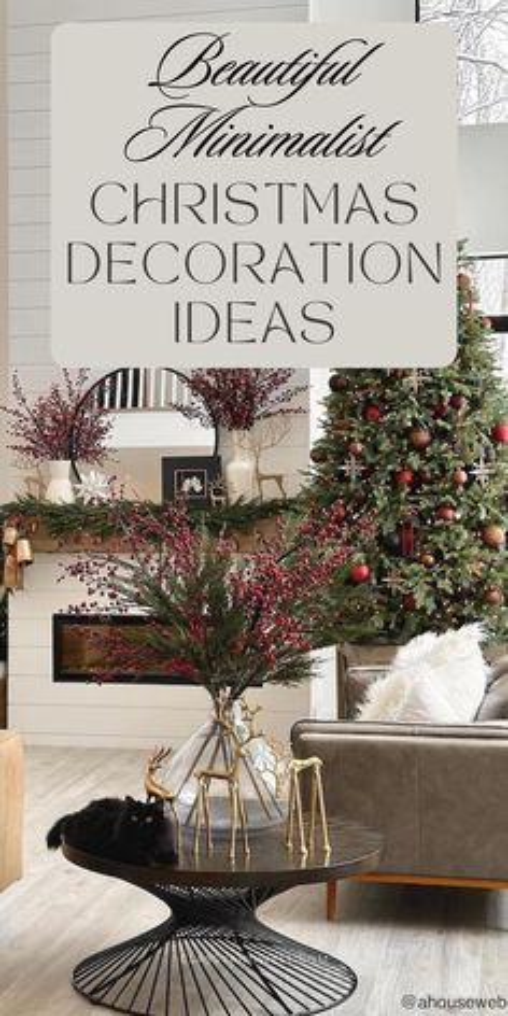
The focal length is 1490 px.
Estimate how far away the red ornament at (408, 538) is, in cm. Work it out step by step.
Opposite edges: (407, 520), (407, 557)
Physical size ≈ 16.4 cm
Apparent size = 557 - 520 = 37 px
Depth = focal length × physical size / apparent size = 1490 × 16.4 / 37 = 660.4 cm
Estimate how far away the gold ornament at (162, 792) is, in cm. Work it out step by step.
Opposite edges: (168, 747), (175, 836)
Physical size ≈ 21.1 cm
Apparent size = √((175 - 168)² + (836 - 747)²) = 89 px
Depth = focal length × physical size / apparent size = 1490 × 21.1 / 89 = 353.2 cm
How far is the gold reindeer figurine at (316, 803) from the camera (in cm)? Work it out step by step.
Opposite edges: (297, 758), (304, 861)
Physical size ≈ 24.4 cm
Apparent size = √((304 - 297)² + (861 - 758)²) = 103 px
Depth = focal length × physical size / apparent size = 1490 × 24.4 / 103 = 353.0 cm
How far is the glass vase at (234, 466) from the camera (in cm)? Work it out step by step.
Opposite edges: (233, 430), (243, 500)
Physical size ≈ 34.8 cm
Apparent size = √((243 - 233)² + (500 - 430)²) = 71 px
Depth = focal length × physical size / apparent size = 1490 × 34.8 / 71 = 730.3 cm
